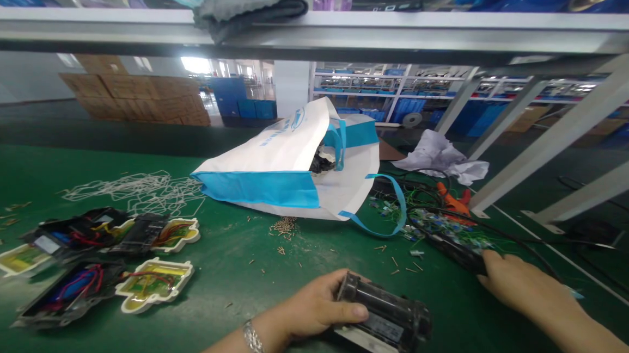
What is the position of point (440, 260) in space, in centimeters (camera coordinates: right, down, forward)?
(24.3, 21.7, 35.7)

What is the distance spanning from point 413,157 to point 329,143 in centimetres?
32.8

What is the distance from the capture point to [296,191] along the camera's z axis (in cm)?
30.8

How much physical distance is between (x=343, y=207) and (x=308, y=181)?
186mm

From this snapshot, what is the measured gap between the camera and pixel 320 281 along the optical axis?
0.234 meters

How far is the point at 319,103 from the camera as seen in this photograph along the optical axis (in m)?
0.364

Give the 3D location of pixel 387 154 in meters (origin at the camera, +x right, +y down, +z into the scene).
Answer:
(0.315, -0.126, 0.767)

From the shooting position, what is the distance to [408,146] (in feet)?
3.257

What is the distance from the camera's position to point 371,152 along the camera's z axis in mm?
555

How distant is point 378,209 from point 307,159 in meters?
0.301

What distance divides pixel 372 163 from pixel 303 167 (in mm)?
337

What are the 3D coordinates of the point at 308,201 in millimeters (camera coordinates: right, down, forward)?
(-12, 59, 305)

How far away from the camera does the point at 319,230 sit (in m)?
0.403

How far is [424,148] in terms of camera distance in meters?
0.656

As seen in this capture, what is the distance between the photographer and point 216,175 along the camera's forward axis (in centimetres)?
42.2

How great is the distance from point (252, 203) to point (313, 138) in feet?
0.794

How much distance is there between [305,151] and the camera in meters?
0.302

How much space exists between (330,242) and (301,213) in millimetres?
103
